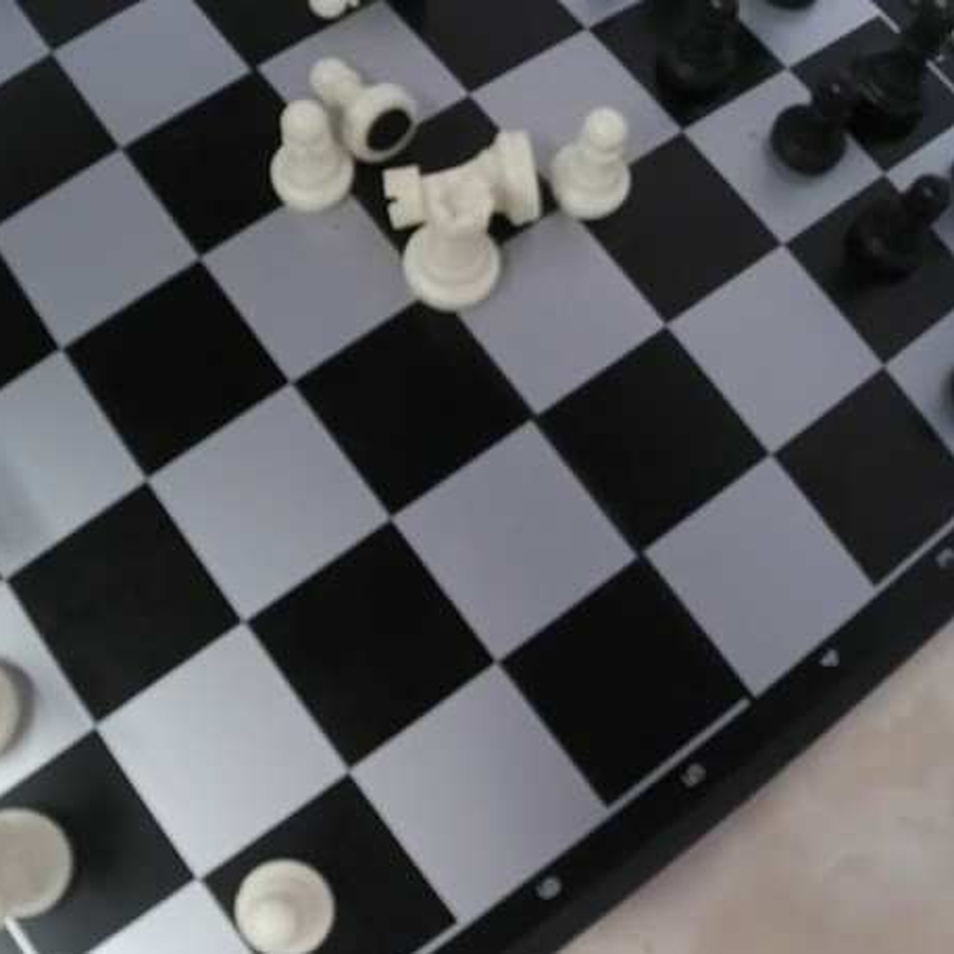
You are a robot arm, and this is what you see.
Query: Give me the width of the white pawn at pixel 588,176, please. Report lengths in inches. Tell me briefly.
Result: 0.6 inches
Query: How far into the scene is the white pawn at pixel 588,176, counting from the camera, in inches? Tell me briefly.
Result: Looks like 7.7 inches.
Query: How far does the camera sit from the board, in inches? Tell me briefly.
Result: Approximately 7.3 inches.
